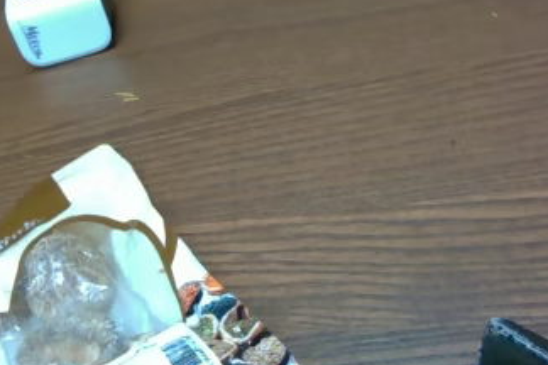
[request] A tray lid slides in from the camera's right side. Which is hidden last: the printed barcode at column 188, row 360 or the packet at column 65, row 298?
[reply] the packet
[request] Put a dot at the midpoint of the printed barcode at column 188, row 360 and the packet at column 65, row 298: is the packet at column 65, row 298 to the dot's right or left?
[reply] left
